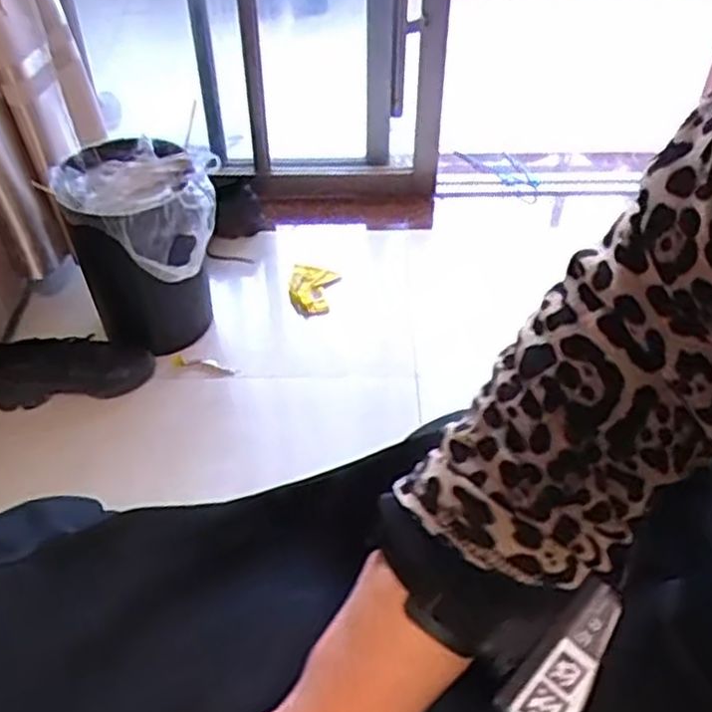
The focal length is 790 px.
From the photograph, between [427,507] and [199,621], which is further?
[199,621]

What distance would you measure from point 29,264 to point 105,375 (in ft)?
0.77

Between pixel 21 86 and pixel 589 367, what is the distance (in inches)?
44.24

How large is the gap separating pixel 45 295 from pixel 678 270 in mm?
1254

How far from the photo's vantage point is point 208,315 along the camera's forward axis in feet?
4.43

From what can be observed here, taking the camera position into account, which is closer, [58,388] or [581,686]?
[581,686]

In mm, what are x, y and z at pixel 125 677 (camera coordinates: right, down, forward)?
(-126, 176, 433)

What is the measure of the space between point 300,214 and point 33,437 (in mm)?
752

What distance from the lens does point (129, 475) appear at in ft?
4.36

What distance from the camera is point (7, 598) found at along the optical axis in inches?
17.87

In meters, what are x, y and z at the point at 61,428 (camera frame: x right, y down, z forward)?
(-0.469, 0.116, 1.261)

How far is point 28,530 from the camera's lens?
514 millimetres

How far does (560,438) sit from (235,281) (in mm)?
1384

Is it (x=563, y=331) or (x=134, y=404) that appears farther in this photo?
(x=134, y=404)

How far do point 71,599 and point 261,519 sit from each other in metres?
0.12

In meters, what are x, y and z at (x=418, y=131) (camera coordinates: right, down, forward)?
(0.130, -0.462, 1.634)

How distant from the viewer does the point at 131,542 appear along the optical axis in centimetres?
48.1

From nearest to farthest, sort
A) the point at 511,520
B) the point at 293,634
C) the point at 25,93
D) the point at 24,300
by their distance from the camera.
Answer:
the point at 511,520 → the point at 293,634 → the point at 25,93 → the point at 24,300

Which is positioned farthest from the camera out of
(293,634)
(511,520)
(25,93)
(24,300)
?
(24,300)

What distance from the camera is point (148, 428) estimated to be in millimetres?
1310

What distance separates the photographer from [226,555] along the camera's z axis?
1.601 ft

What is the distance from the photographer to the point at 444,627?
0.31 meters

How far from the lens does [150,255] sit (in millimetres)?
1187
